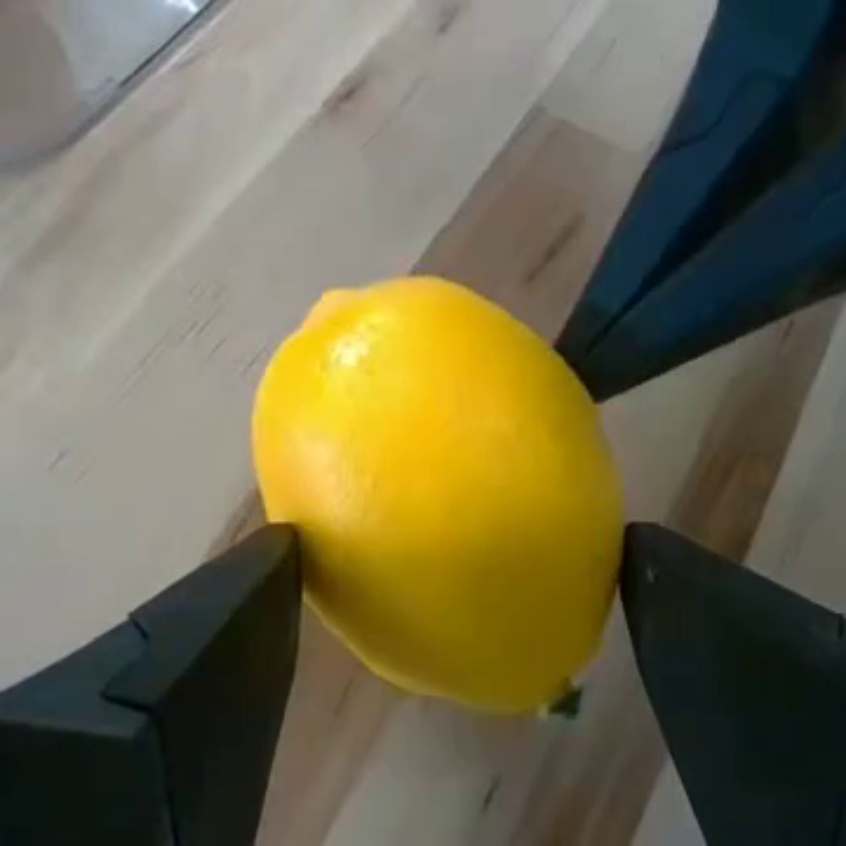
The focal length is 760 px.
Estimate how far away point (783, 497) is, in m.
0.152
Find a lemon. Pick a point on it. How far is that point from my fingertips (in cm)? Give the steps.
Where the fingertips would meet: at (472, 563), depth ≈ 11.0 cm
Lemon: at (435, 471), depth ≈ 9.6 cm
Ahead = object depth - fingertip depth = 9.6 - 11.0 = -1.4 cm
Right of the fingertips ≈ -0.6 cm
Down from the fingertips ≈ -1.4 cm
Distance = √(ahead² + right² + down²) = √((-1.4)² + (-0.6)² + (-1.4)²) = 2.1 cm
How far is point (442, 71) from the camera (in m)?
0.194
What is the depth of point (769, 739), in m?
0.072
